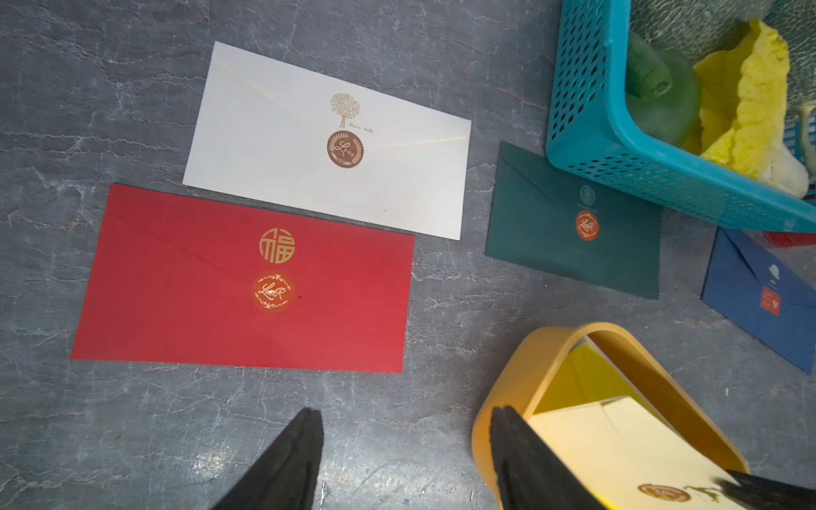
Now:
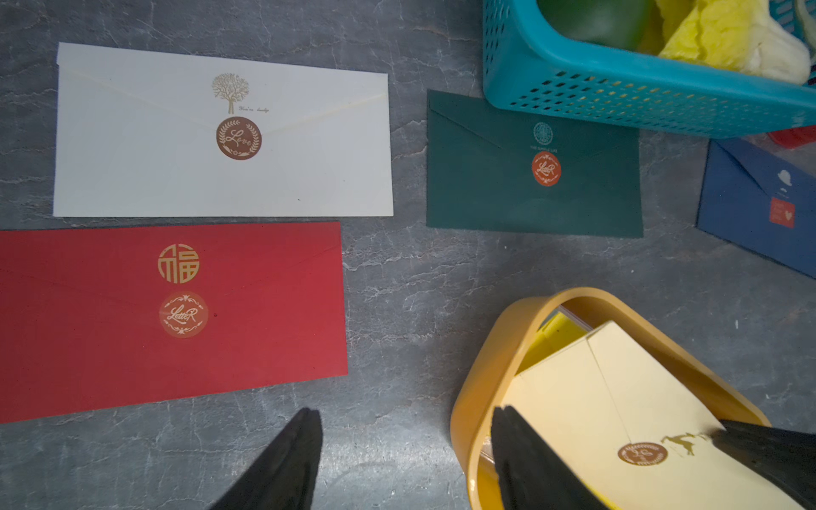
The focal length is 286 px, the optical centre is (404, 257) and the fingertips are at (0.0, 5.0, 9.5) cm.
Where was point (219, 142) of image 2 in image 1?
[329, 149]
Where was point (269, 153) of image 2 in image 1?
[368, 167]
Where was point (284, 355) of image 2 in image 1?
[350, 345]
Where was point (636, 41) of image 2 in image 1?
[682, 140]
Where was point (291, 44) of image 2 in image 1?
[398, 81]
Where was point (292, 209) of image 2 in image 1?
[377, 218]
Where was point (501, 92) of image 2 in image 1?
[562, 155]
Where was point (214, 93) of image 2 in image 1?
[331, 108]
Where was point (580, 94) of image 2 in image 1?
[630, 172]
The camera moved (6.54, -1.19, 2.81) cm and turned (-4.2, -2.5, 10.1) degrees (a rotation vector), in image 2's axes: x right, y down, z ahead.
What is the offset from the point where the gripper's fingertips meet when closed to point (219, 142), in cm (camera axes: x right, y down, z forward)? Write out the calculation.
Same point in image 1: (329, 149)
Lens distortion: small
Corrected for the turn = (329, 149) rotated by (4.2, 2.5, -10.1) degrees = (320, 140)
Disparity in x = 320 - 219 = 101 px
Pixels from centre = 320 - 404 = -84 px
Depth = (focal length * move right - pixels from centre * move ahead) / disparity = (286 * 6.54 - (-84) * 2.81) / 101 = (1870.44 - (-236.04)) / 101 = 2106.48 / 101 = 20.9 cm
Right of the camera ~ -13.5 cm
Down from the camera ~ -7.9 cm
Offset = (right, down, depth) - fingertips = (-13.5, -7.9, 20.9) - (0.0, 5.0, 9.5) = (-13.5, -12.9, 11.4) cm
Between the fingers? no
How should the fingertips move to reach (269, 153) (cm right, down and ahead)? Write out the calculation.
Same point in image 1: (368, 167)
Lens distortion: small
Corrected for the turn = (368, 167) rotated by (4.2, 2.5, -10.1) degrees = (362, 151)
Disparity in x = 362 - 269 = 93 px
Pixels from centre = 362 - 404 = -42 px
Depth = (focal length * move right - pixels from centre * move ahead) / disparity = (286 * 6.54 - (-42) * 2.81) / 93 = (1870.44 - (-118.02)) / 93 = 1988.46 / 93 = 21.4 cm
Right of the camera ~ -10.1 cm
Down from the camera ~ -7.3 cm
Offset = (right, down, depth) - fingertips = (-10.1, -7.3, 21.4) - (0.0, 5.0, 9.5) = (-10.1, -12.3, 11.9) cm
Between the fingers? no
